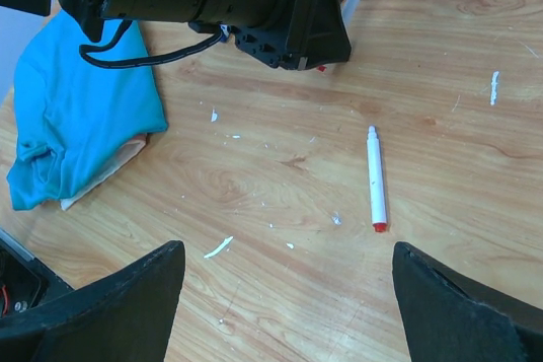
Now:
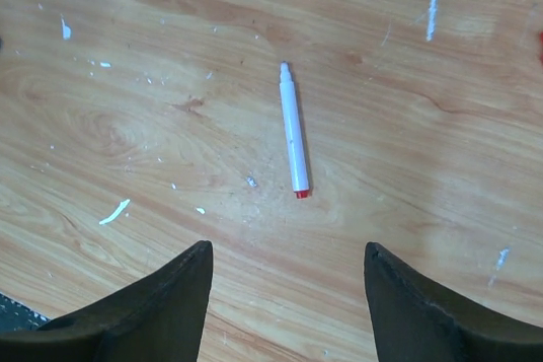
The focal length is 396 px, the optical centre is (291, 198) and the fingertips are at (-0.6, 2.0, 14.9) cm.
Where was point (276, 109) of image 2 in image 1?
[363, 162]
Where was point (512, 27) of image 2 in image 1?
out of view
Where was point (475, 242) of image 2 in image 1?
out of view
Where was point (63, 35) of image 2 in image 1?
[211, 119]
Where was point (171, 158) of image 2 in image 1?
[272, 203]
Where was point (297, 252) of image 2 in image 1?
[373, 284]
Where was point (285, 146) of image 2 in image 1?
[368, 189]
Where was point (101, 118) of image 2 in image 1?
[224, 173]
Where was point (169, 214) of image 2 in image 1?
[263, 249]
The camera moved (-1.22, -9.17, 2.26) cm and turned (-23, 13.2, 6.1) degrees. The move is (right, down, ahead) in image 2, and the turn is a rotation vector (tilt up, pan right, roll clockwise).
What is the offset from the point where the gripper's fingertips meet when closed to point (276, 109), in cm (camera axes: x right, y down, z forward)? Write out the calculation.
Match in image 1: (363, 162)
Lens distortion: small
Without the rotation = (363, 162) rotated by (23, -13.2, -6.1) degrees = (259, -16)
Disparity in y = -16 - 109 = -125 px
Pixels from centre = -16 - 198 = -214 px
Depth = (focal length * move down - pixels from centre * move ahead) / disparity = (396 * (-9.17) - (-214) * 2.26) / (-125) = (-3631.32 - (-483.64)) / (-125) = -3147.68 / (-125) = 25.2 cm
Right of the camera = (x - centre x) * depth / focal length = (276 - 291) * 25.2 / 396 = -1.0 cm
Down from the camera = (y - centre y) * depth / focal length = (109 - 198) * 25.2 / 396 = -5.7 cm
Offset = (right, down, depth) - fingertips = (-1.0, -5.7, 25.2) - (-0.6, 2.0, 14.9) = (-0.4, -7.7, 10.3) cm
Would closing now pinch that exact spot? no
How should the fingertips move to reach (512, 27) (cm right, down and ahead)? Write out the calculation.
Match in image 1: out of view, so can't triangulate
Estimated depth ~ 20.9 cm
Right of the camera ~ 11.8 cm
Down from the camera ~ -9.1 cm
Offset = (right, down, depth) - fingertips = (11.8, -9.1, 20.9) - (-0.6, 2.0, 14.9) = (12.4, -11.1, 6.0) cm
Would closing now pinch that exact spot? no
